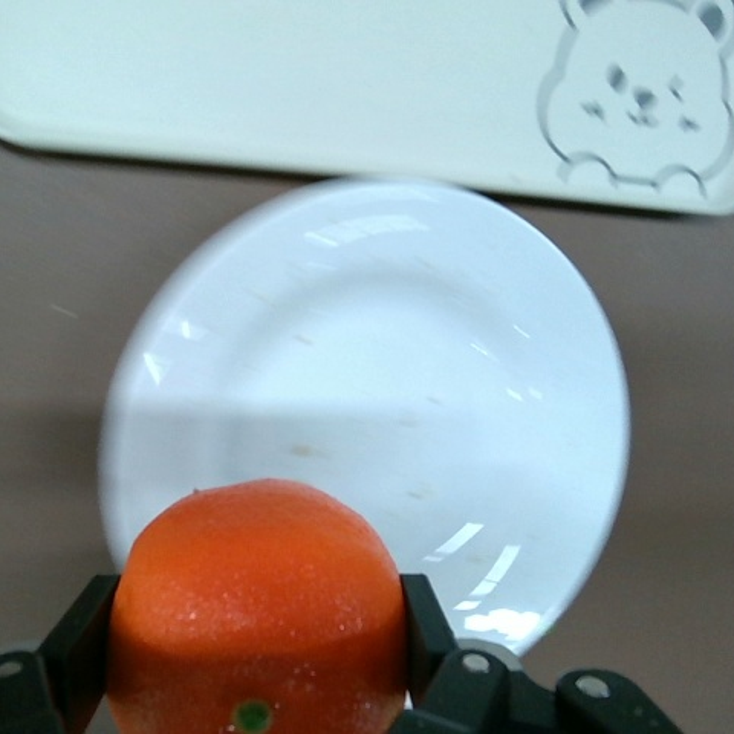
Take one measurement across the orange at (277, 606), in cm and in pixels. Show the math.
True size ≈ 6.7 cm
Edge pixels: (113, 606), (402, 606)
Size in pixels = 402 − 113 = 289 px
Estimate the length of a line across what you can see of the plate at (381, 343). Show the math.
True size ≈ 23.4 cm
Edge pixels: (130, 342), (627, 450)
Size in pixels = √((627 − 130)² + (450 − 342)²) = 509 px
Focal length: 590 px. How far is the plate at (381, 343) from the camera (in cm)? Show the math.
Distance = focal length × true size / size in pixels = 590 × 23.4 / 509 = 27.1 cm
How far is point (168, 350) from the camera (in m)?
0.225
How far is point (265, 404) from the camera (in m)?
0.254
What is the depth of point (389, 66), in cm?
25.0
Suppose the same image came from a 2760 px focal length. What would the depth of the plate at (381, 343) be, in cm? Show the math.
Distance = focal length × true size / size in pixels = 2760 × 23.4 / 509 = 126.9 cm
